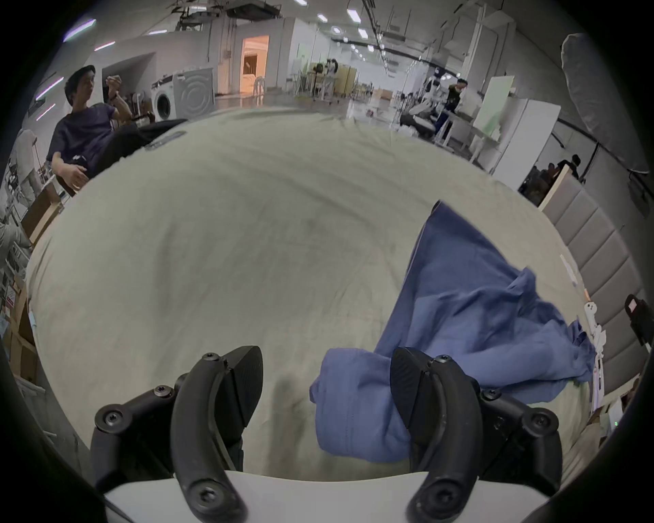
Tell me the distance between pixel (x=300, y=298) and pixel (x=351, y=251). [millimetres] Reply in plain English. Best guess: 76 mm.
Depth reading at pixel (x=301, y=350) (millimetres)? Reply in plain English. 135 mm, roughly.
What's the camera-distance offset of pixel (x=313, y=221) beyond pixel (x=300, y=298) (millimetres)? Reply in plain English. Roughly 62 mm farther from the camera.
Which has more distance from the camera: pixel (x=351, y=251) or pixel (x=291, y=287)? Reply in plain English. That would be pixel (x=351, y=251).
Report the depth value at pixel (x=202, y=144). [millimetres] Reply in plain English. About 356 mm.
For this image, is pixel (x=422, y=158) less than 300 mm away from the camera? no
